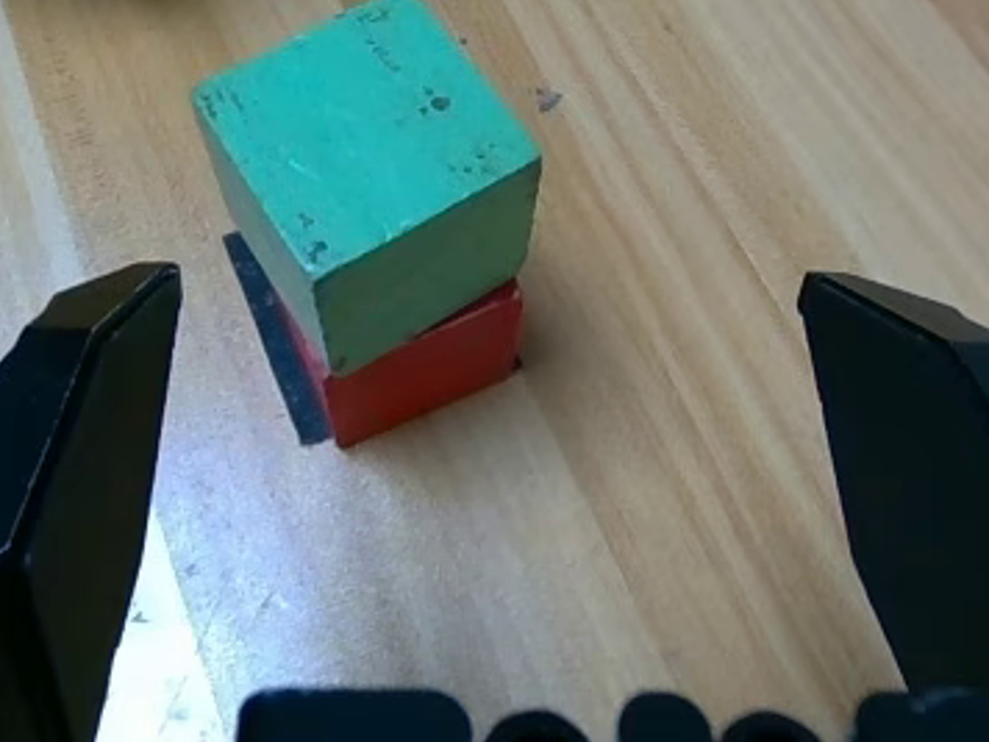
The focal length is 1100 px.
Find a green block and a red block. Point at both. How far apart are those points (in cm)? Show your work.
Green block: at (373, 162), depth ≈ 16.9 cm
Red block: at (459, 357), depth ≈ 21.0 cm
Difference across the image ≈ 3.7 cm
Depth difference = 21.0 - 16.9 = 4.1 cm
Straight-line distance = √(difference across the image² + depth difference²) = √(3.7² + 4.1²) = 5.5 cm
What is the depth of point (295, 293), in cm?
17.5
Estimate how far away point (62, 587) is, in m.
0.087
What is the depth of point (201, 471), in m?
0.222
